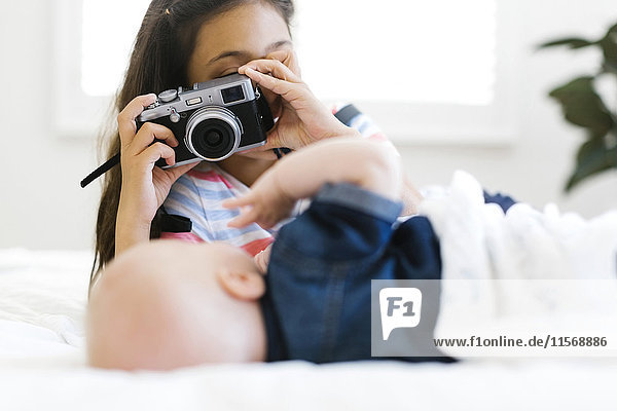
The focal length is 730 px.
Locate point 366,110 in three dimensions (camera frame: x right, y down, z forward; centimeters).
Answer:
(19, -31, 240)

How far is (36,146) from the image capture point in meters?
2.29

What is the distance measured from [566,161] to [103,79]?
5.12 ft

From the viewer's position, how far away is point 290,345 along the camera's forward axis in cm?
55

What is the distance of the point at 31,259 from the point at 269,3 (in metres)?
0.72

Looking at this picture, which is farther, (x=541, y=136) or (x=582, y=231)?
(x=541, y=136)

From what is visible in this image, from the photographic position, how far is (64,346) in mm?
759

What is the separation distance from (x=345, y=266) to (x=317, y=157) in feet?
0.29

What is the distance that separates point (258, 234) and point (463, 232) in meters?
0.53

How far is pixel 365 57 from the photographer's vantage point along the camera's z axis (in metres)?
2.43

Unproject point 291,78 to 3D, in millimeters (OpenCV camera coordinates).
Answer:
(-23, -175, 1009)

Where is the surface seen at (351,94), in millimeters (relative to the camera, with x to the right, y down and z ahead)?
(142, -370, 2430)

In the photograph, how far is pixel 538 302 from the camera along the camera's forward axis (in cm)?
56

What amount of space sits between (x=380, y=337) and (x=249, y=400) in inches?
6.4

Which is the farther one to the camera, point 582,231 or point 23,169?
point 23,169

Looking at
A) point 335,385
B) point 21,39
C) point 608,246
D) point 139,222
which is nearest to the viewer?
point 335,385

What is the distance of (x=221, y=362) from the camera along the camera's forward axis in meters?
0.52

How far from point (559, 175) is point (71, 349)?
2.09 m

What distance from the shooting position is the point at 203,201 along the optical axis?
3.64 ft

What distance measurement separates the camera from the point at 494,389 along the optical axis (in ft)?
1.39

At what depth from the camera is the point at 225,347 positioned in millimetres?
519

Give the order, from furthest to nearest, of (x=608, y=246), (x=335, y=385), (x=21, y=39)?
(x=21, y=39) → (x=608, y=246) → (x=335, y=385)

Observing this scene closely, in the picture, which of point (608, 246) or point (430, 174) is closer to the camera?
point (608, 246)
